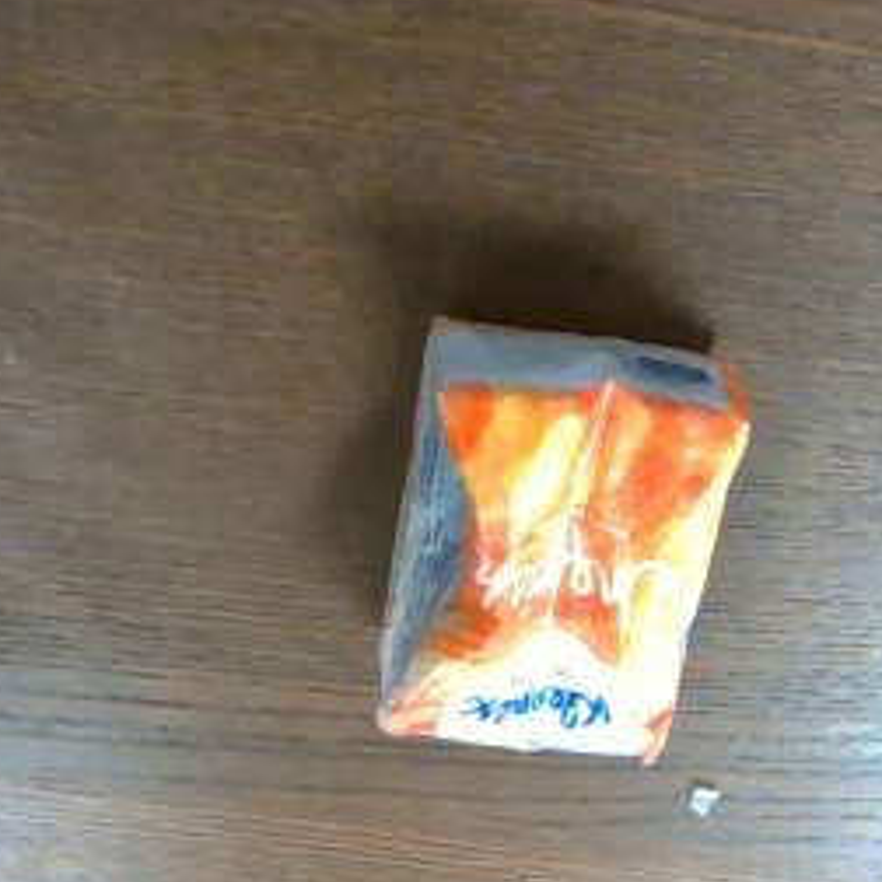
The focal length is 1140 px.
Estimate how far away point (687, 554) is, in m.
0.184
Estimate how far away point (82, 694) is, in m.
0.236
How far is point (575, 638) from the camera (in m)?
0.191
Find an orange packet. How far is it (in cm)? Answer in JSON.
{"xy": [579, 446], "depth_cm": 17.5}
